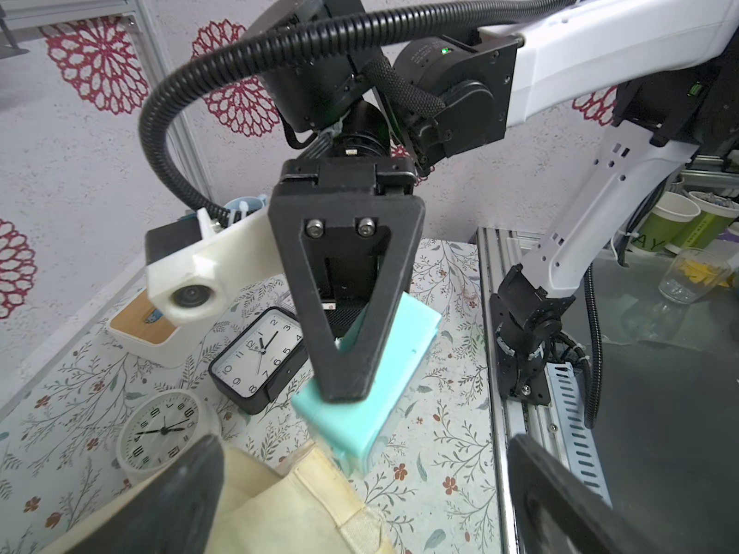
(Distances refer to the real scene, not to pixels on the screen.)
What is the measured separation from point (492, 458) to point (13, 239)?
0.755 meters

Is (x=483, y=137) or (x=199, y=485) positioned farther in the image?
(x=483, y=137)

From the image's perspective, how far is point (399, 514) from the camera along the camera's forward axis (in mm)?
372

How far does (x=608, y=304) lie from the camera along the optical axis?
0.584 metres

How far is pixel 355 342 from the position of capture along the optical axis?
11.4cm

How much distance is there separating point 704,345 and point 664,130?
18.19 inches

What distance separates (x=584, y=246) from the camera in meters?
0.348

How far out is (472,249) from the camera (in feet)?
2.276

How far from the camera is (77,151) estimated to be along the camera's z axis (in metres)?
0.537

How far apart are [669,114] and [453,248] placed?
0.445 m

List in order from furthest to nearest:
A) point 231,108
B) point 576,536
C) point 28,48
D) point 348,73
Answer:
point 231,108
point 28,48
point 348,73
point 576,536

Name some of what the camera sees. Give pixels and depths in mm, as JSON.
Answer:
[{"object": "round white clock", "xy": [163, 430], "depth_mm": 409}, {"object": "black-cased clock", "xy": [259, 360], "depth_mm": 487}]

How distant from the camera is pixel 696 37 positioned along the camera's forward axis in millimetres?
216

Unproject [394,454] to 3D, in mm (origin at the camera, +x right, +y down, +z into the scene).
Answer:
(33, 222, 417)

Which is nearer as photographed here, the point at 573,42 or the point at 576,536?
the point at 576,536

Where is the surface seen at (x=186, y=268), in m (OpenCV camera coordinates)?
(-0.089, -0.004, 0.152)

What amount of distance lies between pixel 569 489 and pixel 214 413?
0.484m

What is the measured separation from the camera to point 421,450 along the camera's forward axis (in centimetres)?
41.9
